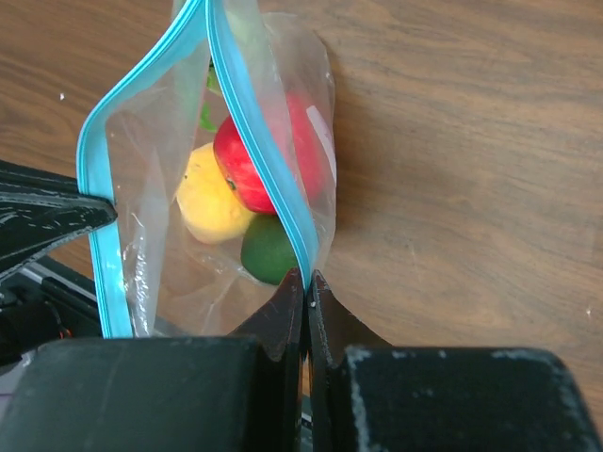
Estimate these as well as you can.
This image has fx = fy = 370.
[INFO] the surface at column 101, row 266 vs the surface at column 485, row 77 farther: the surface at column 485, row 77
[INFO] the surface at column 293, row 350 vs the surface at column 330, row 24 farther: the surface at column 330, row 24
[INFO] lens-to-surface at column 527, row 156 distance: 29.4 cm
